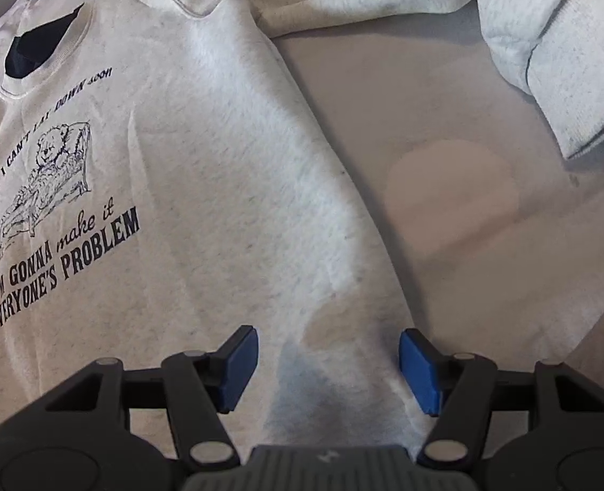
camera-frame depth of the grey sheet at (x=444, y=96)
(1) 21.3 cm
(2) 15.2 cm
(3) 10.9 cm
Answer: 1
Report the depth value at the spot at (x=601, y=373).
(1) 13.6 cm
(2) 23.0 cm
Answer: 1
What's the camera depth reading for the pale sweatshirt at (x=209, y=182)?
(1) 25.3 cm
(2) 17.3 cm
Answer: 1
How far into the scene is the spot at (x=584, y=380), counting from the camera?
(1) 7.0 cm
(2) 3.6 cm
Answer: 1
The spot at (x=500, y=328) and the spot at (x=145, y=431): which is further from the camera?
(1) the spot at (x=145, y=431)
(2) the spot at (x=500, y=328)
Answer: 1
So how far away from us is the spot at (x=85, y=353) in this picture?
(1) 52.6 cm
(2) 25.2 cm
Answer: 2
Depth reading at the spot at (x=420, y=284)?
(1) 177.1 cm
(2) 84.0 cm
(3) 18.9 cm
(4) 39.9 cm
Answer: 3
